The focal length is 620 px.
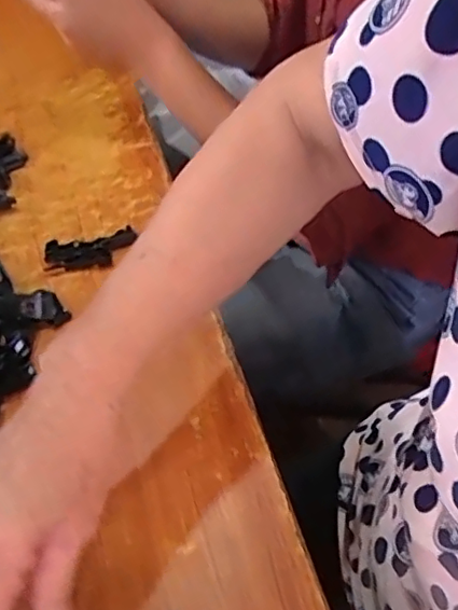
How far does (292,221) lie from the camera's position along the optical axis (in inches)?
15.00

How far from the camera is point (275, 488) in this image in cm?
38.0

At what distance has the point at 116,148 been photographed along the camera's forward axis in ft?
2.11

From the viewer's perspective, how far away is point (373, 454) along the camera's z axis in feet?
1.60

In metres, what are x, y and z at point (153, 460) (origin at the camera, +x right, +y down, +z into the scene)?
(-0.050, 0.104, 0.399)

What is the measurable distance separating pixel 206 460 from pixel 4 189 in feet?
1.14

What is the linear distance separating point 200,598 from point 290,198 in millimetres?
236

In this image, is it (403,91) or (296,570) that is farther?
(296,570)

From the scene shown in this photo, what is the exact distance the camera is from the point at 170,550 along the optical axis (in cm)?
35.4

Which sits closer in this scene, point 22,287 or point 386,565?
point 386,565

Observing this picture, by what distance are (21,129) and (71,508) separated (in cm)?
46.4

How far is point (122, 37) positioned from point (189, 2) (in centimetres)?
20.3

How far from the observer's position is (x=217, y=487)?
38.4cm

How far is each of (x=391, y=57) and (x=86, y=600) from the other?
12.35 inches

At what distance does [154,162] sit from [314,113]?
0.29 meters

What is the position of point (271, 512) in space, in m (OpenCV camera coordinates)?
(0.026, 0.130, 0.370)

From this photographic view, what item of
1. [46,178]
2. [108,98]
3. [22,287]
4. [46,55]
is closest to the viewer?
[22,287]

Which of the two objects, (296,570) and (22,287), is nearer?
(296,570)

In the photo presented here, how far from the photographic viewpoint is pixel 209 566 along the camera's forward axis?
34.8 cm

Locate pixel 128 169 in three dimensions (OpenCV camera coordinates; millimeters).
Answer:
(-94, -122, 619)

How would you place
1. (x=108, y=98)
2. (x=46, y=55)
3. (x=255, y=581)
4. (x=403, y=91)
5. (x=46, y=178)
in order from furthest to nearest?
1. (x=46, y=55)
2. (x=108, y=98)
3. (x=46, y=178)
4. (x=255, y=581)
5. (x=403, y=91)

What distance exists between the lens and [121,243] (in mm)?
539

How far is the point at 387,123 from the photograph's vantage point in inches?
12.04
